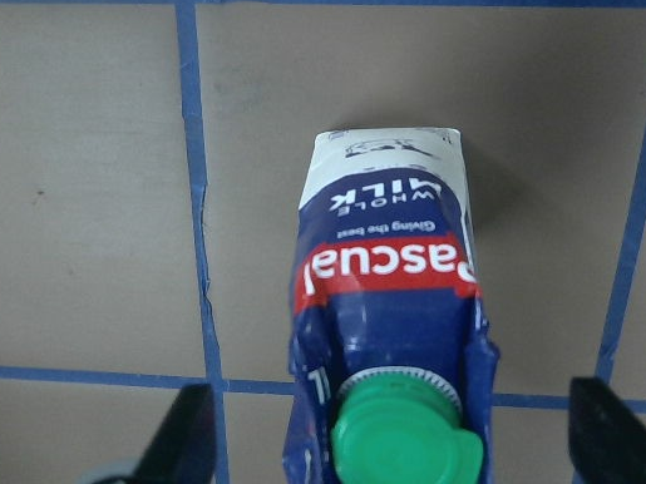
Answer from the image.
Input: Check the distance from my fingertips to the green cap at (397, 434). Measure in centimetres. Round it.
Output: Estimated at 3 centimetres.
